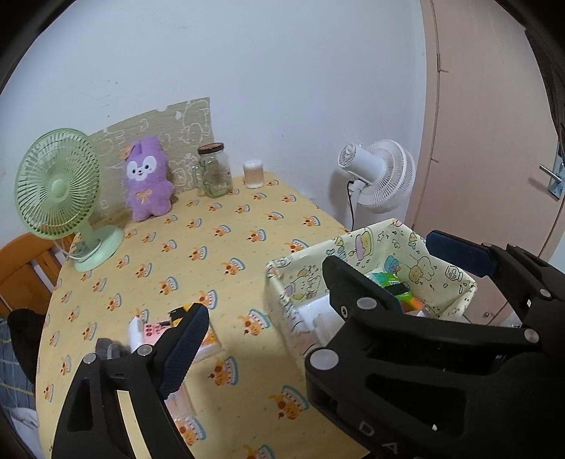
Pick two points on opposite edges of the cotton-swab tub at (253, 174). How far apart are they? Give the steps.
Actual size ≈ 8.0 cm
Edge pixels: (252, 160), (255, 188)
Size in the image = √((255 − 252)² + (188 − 160)²) = 28 px
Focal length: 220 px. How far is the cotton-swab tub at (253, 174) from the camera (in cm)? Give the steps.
Distance = focal length × actual size ÷ size in the image = 220 × 8.0 ÷ 28 = 62.9 cm
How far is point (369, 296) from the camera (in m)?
0.077
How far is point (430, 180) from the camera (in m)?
0.964
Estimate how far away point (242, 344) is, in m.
0.249
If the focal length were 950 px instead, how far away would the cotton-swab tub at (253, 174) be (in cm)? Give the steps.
Distance = focal length × actual size ÷ size in the image = 950 × 8.0 ÷ 28 = 271.4 cm
